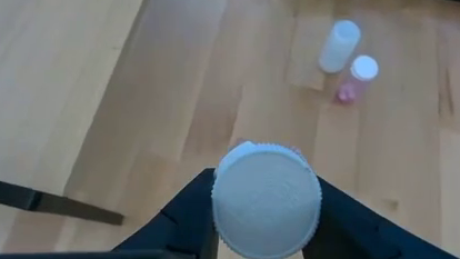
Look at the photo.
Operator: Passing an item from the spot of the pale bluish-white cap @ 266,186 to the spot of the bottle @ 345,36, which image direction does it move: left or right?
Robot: Right
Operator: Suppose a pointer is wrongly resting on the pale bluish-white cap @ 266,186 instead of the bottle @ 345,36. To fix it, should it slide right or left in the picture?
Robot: Right
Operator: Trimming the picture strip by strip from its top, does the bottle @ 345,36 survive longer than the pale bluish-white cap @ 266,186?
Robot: No
